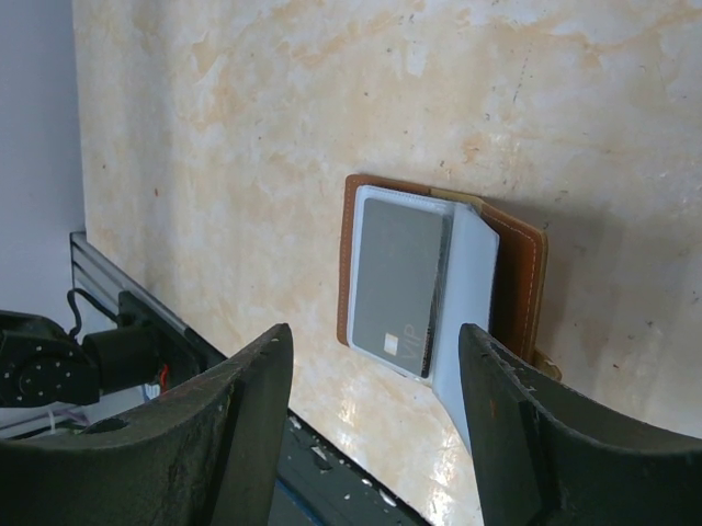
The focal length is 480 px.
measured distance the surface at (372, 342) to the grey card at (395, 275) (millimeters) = 44
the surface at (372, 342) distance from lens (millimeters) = 265
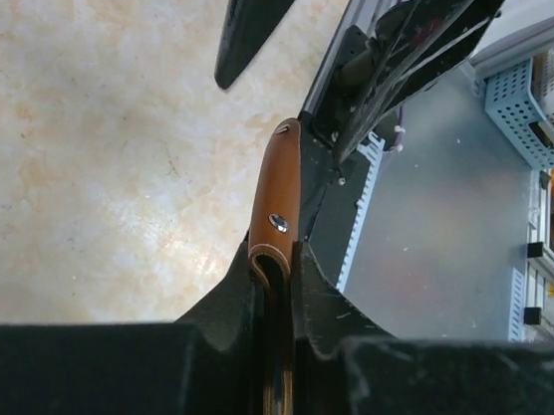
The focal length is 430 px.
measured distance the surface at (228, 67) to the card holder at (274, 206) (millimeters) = 82
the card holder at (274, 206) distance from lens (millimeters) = 127
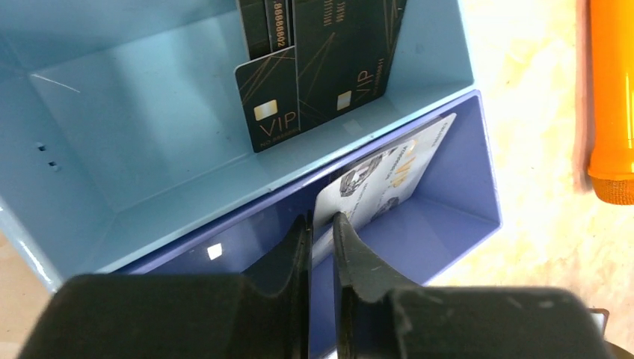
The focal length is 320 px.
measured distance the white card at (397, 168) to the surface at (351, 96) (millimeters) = 49
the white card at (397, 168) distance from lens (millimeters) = 152
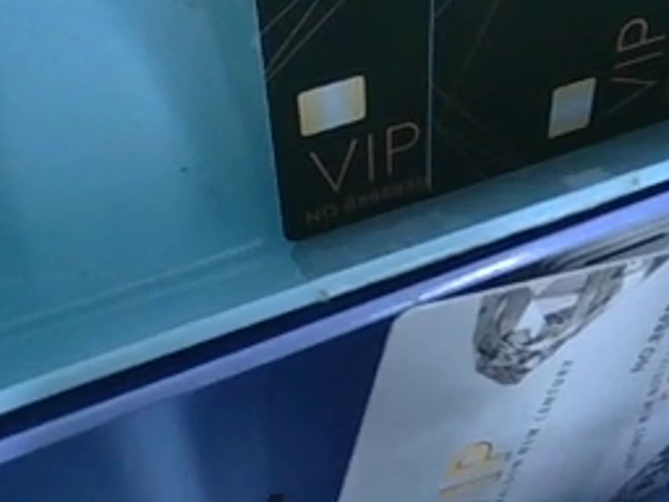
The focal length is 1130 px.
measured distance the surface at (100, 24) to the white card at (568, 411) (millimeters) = 98
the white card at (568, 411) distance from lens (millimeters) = 173
